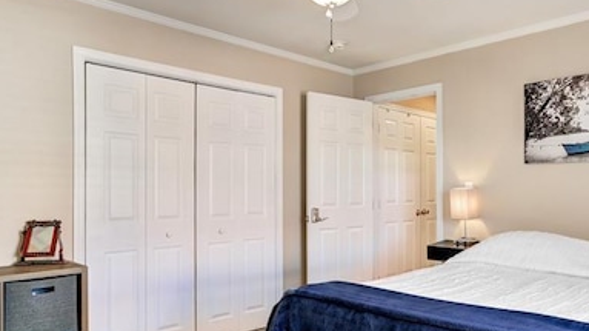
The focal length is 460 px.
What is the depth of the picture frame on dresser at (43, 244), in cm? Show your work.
Edges: (17, 251), (63, 251)
Actual span ~ 27.5 cm
Span in the image = 63 - 17 = 46 px
Depth = focal length * actual span / span in the image = 460 * 27.5 / 46 = 275.0 cm
